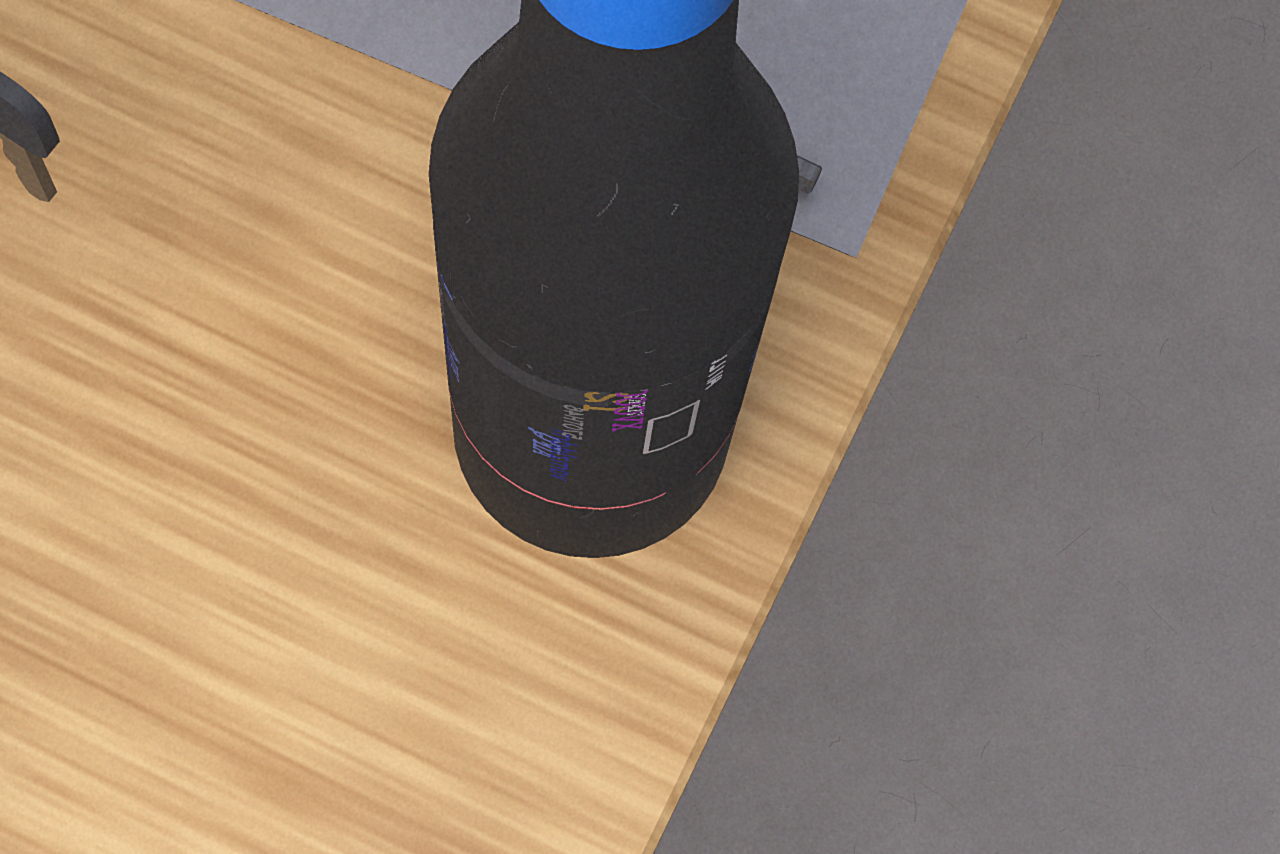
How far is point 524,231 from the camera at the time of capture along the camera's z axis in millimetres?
367

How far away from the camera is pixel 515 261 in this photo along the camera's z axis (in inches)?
14.69

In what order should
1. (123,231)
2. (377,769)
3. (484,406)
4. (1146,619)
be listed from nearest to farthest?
(484,406) → (377,769) → (123,231) → (1146,619)

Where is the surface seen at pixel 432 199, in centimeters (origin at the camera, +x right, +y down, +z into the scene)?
(-3.3, -3.6, 38.8)

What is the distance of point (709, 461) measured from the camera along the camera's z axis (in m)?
0.480

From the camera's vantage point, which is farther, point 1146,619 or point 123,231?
point 1146,619

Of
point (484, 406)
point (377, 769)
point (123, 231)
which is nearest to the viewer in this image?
point (484, 406)

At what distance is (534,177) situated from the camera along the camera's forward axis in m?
0.357

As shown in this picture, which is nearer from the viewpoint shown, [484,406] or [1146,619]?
[484,406]

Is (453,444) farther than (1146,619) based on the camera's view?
No

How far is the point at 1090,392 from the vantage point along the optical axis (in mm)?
1342

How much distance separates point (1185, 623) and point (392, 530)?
0.869m

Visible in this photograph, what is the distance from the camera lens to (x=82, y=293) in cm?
52.6

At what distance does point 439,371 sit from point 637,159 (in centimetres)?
18.5

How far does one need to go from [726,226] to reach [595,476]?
0.095 m

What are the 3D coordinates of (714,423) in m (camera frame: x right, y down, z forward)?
(0.014, -0.001, 0.451)

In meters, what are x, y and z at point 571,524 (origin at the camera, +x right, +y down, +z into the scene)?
(-0.014, 0.020, 0.489)

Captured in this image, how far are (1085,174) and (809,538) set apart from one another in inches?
10.64

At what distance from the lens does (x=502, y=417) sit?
1.438 ft

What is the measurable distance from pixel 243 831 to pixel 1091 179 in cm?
97.4

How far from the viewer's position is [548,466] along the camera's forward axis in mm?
452

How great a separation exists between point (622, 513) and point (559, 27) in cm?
17.7

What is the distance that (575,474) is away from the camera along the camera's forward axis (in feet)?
1.487
